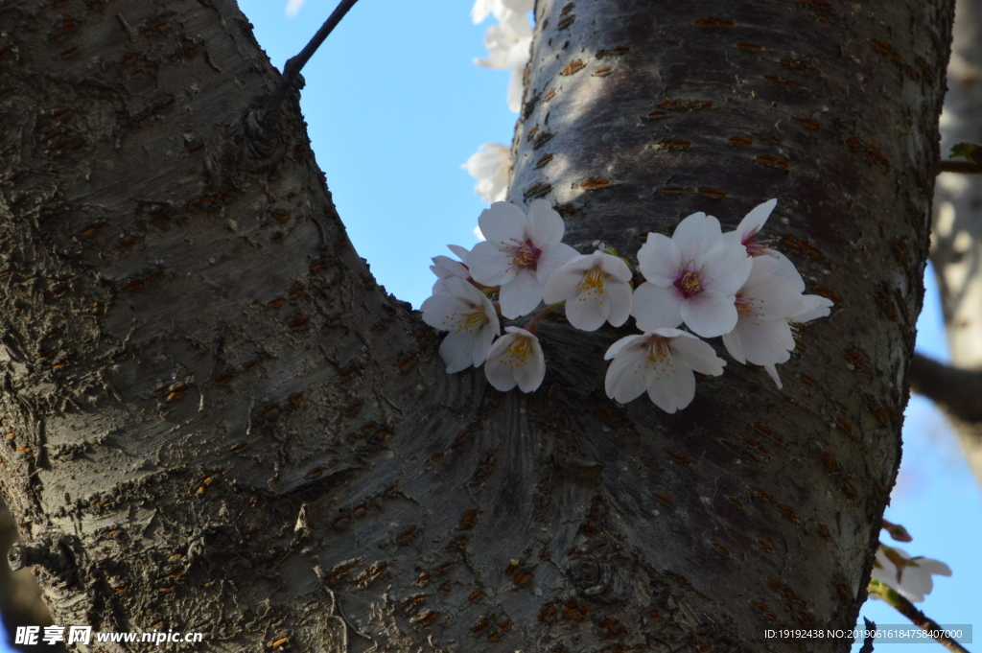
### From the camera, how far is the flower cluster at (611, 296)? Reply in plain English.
The flower cluster at (611, 296) has a depth from the camera of 288 mm.

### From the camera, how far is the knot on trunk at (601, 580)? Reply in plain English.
The knot on trunk at (601, 580) has a depth from the camera of 262 mm.

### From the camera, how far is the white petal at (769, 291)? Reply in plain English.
The white petal at (769, 291) has a depth from the camera of 283 mm.

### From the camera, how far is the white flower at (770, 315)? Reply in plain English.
The white flower at (770, 315) has a depth from the camera of 281 mm.

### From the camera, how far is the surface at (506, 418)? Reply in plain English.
The surface at (506, 418) has a depth from the camera of 292 mm.

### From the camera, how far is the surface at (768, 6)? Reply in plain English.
The surface at (768, 6) has a depth from the camera of 354 mm.

